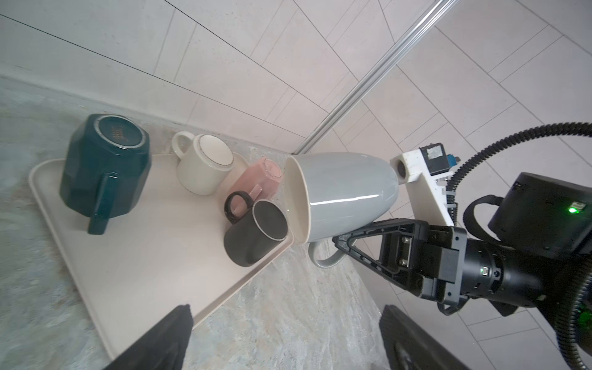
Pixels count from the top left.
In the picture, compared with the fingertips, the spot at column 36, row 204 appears higher.
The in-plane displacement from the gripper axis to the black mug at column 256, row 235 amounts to 50 mm left and 117 mm down.
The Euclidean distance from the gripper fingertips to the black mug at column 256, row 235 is 241 mm.
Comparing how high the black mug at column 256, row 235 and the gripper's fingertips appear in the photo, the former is higher.
